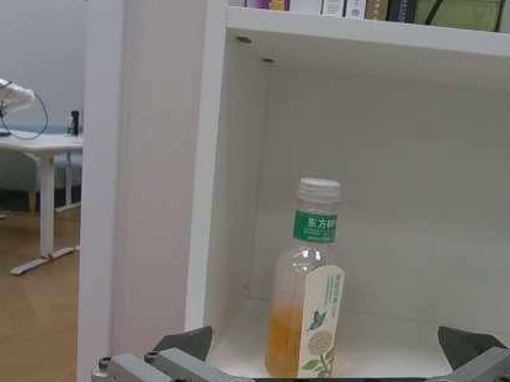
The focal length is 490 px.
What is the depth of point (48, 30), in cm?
466.6
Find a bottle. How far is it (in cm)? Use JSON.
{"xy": [308, 279], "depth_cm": 44.7}
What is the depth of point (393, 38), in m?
0.400
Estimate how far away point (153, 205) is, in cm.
71.4
